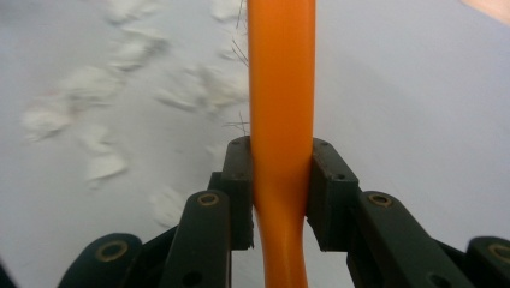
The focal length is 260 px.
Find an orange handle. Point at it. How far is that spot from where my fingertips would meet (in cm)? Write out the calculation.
Where the fingertips would meet: at (275, 158), depth ≈ 11.2 cm
Orange handle: at (280, 19), depth ≈ 7.8 cm
Ahead = object depth - fingertip depth = 7.8 - 11.2 = -3.4 cm
Right of the fingertips ≈ -0.1 cm
Down from the fingertips ≈ -4.4 cm
Total distance = √(ahead² + right² + down²) = √((-3.4)² + (-0.1)² + (-4.4)²) = 5.6 cm
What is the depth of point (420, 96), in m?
0.254
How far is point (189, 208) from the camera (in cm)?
6.7
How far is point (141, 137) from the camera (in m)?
0.236
